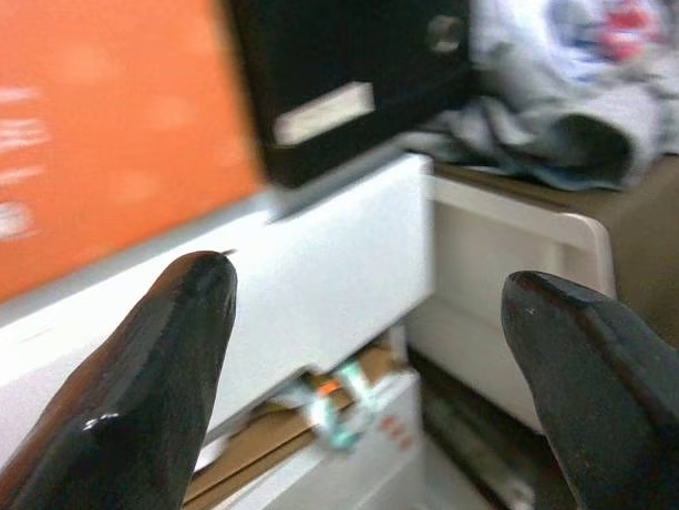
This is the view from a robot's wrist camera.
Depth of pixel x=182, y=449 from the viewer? 7.1 cm
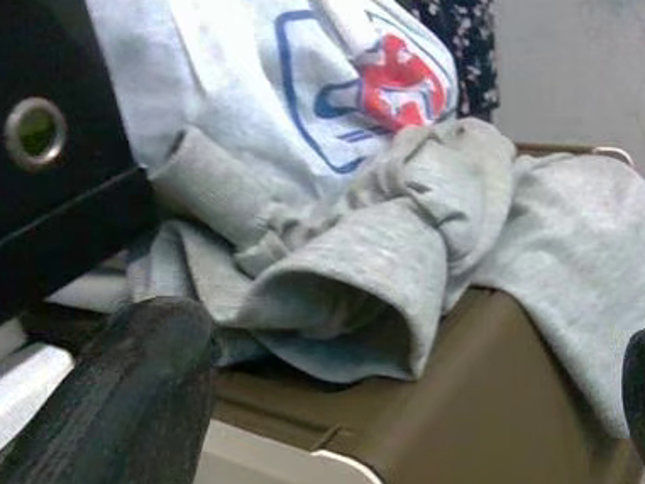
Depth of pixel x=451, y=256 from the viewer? 28.8 cm
